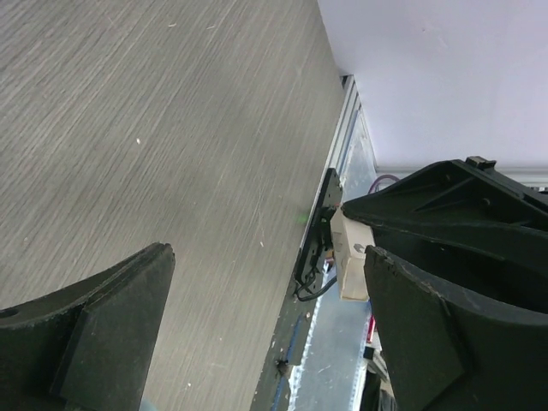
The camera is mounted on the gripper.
Operator: Looking at this photo, is point (x=490, y=330) farther from the camera than point (x=251, y=16)? Yes or no?
Robot: no
Operator: Please report the distance between the lens and point (x=265, y=127).
Robot: 0.379 metres
Operator: Distance, point (x=359, y=364) to point (x=265, y=127)?
Robot: 0.665 metres
Operator: How far does the camera sit from point (x=359, y=364)?
Robot: 0.801 metres
Operator: Measure the straight-line distance from point (x=260, y=105) to point (x=460, y=369).
Robot: 0.334 metres
Operator: Depth reading at point (x=243, y=184)?
Robot: 0.348 metres
Operator: Say the depth of point (x=260, y=105).
Robot: 0.367 metres
Operator: Tell me the distance from the viewpoint to point (x=460, y=369).
Robot: 0.072 metres
